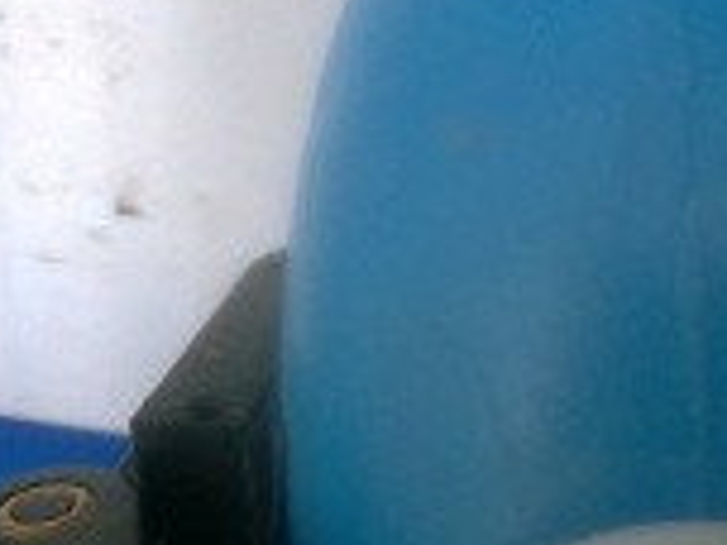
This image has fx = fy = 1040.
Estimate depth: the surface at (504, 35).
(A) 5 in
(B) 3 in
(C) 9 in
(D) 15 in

B

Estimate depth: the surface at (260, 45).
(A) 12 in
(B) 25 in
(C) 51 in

A

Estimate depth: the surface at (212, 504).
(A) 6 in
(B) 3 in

B

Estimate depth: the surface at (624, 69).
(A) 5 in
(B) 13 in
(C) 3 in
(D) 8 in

C

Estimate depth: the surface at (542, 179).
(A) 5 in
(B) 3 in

B

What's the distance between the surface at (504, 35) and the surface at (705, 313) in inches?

1 in.

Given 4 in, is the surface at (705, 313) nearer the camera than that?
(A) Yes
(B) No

A

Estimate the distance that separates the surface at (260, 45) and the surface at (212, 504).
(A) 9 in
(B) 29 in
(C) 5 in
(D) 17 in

A

